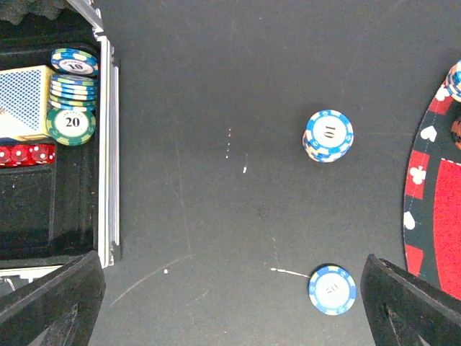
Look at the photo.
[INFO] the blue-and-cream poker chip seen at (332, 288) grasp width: 0.039m
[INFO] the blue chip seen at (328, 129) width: 0.038m
